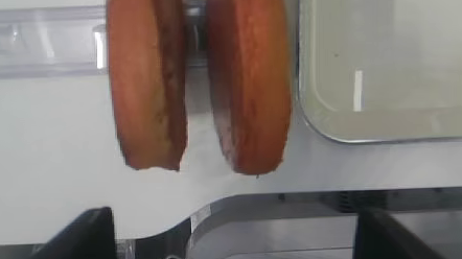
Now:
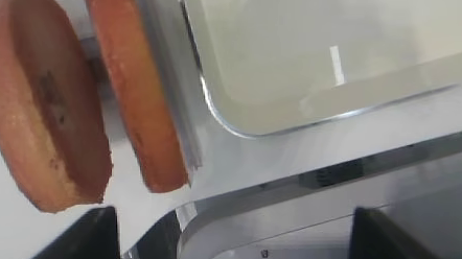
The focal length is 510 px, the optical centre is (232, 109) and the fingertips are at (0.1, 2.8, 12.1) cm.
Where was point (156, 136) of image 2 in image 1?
[271, 111]
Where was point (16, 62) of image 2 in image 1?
[149, 3]
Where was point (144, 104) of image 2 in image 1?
[268, 75]
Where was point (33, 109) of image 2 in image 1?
[156, 55]
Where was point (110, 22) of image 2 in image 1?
out of view
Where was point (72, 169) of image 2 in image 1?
[171, 128]
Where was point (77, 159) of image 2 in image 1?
[174, 119]
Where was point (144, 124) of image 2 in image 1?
[263, 96]
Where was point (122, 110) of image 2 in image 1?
[244, 76]
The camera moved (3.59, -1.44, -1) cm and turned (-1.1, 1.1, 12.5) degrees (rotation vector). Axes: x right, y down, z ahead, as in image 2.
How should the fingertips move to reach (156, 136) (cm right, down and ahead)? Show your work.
Same point in image 1: (271, 111)
Lens distortion: small
With the camera's turn undone = (271, 111) rotated by (1.1, -1.1, -12.5) degrees = (260, 94)
Parallax in x = 260 - 156 = 104 px
Pixels from centre = 260 - 232 = 28 px
Depth = (focal length · move right - pixels from centre · move ahead) / parallax = (510 · 3.59 - 28 · (-1)) / 104 = (1830.9 - (-28)) / 104 = 1858.9 / 104 = 17.9 cm
Right of the camera = (x - centre x) · depth / focal length = (156 - 232) · 17.9 / 510 = -2.7 cm
Down from the camera = (y - centre y) · depth / focal length = (136 - 109) · 17.9 / 510 = 0.9 cm
Offset = (right, down, depth) - fingertips = (-2.7, 0.9, 17.9) - (0.1, 2.8, 12.1) = (-2.8, -1.9, 5.8) cm
Would the fingertips close on that exact spot? no
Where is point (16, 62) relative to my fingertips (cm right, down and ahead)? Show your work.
Same point in image 1: (149, 3)
Lens distortion: small
With the camera's turn undone = (149, 3) rotated by (1.1, -1.1, -12.5) degrees = (116, 14)
Parallax in x = 116 - 16 = 100 px
Pixels from centre = 116 - 232 = -116 px
Depth = (focal length · move right - pixels from centre · move ahead) / parallax = (510 · 3.59 - (-116) · (-1)) / 100 = (1830.9 - 116) / 100 = 1714.9 / 100 = 17.1 cm
Right of the camera = (x - centre x) · depth / focal length = (16 - 232) · 17.1 / 510 = -7.2 cm
Down from the camera = (y - centre y) · depth / focal length = (62 - 109) · 17.1 / 510 = -1.6 cm
Offset = (right, down, depth) - fingertips = (-7.2, -1.6, 17.1) - (0.1, 2.8, 12.1) = (-7.3, -4.4, 5.0) cm
Would the fingertips close on that exact spot? no
